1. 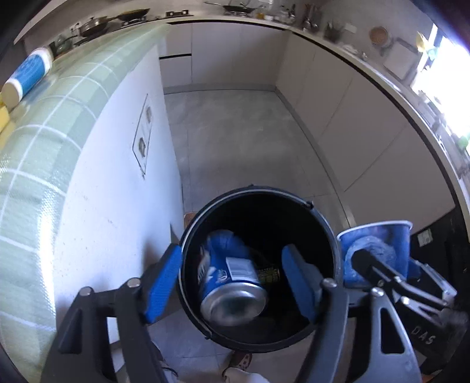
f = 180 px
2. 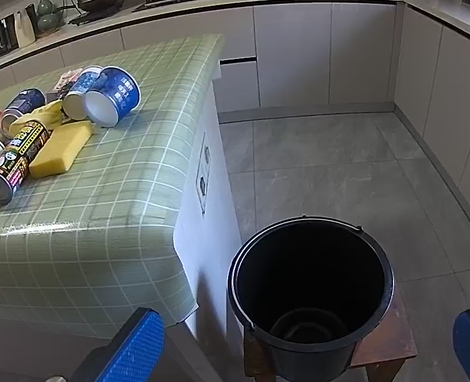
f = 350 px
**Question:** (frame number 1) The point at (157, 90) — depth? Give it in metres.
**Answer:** It's roughly 0.432 meters from the lens.

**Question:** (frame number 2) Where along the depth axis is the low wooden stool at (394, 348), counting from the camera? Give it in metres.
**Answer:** Approximately 0.563 meters.

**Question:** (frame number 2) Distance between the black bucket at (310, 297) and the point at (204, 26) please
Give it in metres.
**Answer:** My estimate is 1.606 meters.

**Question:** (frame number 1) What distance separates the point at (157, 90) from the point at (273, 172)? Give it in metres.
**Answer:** 0.850 meters

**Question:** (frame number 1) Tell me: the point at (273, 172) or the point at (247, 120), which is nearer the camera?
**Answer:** It looks like the point at (273, 172) is nearer.

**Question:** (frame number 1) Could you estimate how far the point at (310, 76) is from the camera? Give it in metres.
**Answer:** The camera is 1.001 meters from the point at (310, 76).

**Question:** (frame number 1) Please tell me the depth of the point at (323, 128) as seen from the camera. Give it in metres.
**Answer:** Around 1.057 meters.

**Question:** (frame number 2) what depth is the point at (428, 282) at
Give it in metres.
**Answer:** It's roughly 1.096 meters from the lens.

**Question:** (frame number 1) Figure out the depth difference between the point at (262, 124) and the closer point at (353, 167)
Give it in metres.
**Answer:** 0.456 meters farther.

